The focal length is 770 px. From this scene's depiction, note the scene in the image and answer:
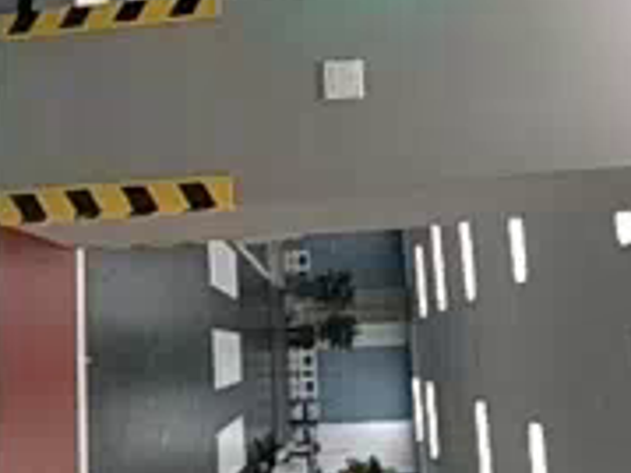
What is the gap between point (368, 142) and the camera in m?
2.386

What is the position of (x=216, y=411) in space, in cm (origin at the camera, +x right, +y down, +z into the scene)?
(-90.8, 158.2, 688.1)

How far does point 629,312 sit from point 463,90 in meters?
2.556

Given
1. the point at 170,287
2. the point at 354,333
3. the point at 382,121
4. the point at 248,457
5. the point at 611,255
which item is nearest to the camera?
the point at 382,121

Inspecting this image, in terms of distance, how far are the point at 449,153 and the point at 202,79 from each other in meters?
0.803

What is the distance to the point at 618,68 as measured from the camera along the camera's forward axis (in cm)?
239.9

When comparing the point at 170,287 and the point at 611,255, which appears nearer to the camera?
the point at 611,255

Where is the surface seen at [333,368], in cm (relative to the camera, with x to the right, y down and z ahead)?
(21.0, 186.7, 1094.0)

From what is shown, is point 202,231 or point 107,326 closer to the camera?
point 202,231

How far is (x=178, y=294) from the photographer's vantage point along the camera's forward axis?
5.592 metres

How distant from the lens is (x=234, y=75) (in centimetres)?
243.5

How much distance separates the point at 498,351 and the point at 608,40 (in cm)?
568.5

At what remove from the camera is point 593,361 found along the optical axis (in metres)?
5.074

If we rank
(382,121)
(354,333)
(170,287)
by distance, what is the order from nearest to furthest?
(382,121) → (170,287) → (354,333)

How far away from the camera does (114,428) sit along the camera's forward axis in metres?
3.777

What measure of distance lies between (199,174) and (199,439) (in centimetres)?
399.1

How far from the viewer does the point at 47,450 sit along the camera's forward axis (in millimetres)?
2941

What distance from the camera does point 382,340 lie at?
434.75 inches

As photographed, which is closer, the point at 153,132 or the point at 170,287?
the point at 153,132

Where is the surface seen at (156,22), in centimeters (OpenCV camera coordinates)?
(-52.6, -70.3, 247.4)

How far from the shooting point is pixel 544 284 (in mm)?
6034

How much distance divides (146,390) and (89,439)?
1.052 m

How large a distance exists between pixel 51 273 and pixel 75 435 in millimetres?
741
